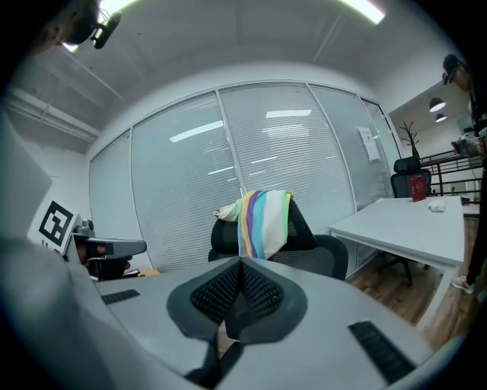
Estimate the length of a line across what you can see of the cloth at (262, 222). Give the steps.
True size ≈ 18.8 cm
Opposite edges: (247, 194), (278, 249)
Apparent size = √((278 − 247)² + (249 − 194)²) = 63 px
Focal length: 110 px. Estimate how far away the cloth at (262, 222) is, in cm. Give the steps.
Depth = focal length × true size ÷ apparent size = 110 × 18.8 ÷ 63 = 32.8 cm
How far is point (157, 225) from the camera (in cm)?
85.0
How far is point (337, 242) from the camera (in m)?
0.264
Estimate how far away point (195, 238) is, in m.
0.859
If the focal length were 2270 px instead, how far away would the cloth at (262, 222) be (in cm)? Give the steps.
Depth = focal length × true size ÷ apparent size = 2270 × 18.8 ÷ 63 = 677.4 cm
